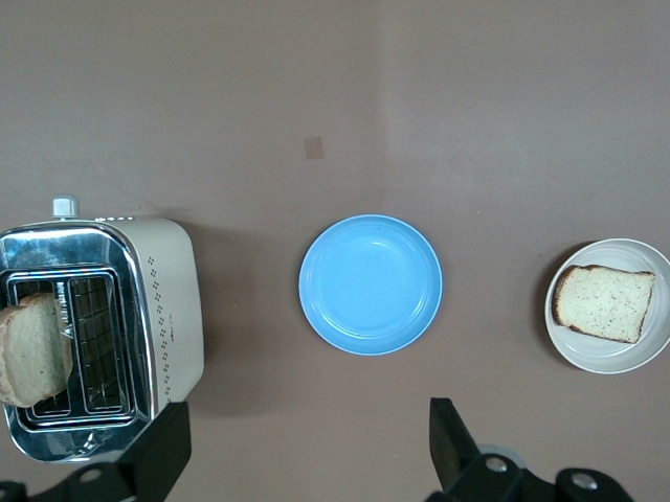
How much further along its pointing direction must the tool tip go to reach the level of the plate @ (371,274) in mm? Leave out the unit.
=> 415
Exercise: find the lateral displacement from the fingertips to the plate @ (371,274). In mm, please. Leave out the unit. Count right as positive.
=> 56
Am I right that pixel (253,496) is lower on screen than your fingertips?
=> yes
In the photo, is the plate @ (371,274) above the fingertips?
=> yes
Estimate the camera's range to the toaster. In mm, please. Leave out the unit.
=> 394
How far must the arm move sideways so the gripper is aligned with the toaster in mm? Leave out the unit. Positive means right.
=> -204
